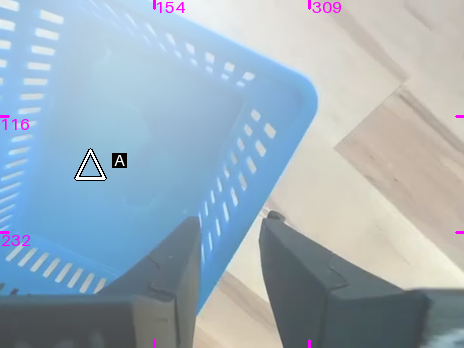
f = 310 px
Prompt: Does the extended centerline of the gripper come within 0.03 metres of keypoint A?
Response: nope

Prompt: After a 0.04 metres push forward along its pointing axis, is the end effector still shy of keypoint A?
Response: yep

